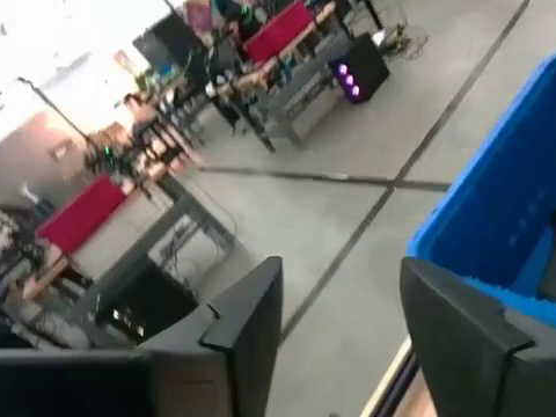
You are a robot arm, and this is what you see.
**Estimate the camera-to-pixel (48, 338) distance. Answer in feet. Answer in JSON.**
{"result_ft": 9.8}

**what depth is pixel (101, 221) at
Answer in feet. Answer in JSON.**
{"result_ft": 8.9}

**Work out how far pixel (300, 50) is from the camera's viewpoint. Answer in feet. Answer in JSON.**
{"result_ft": 12.5}

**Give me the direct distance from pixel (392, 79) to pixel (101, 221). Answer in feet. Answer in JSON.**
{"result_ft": 9.4}

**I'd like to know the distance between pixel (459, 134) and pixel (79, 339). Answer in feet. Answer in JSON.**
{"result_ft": 10.8}

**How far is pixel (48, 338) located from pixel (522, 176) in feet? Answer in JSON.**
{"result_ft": 11.2}

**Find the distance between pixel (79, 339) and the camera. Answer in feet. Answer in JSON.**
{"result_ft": 10.4}

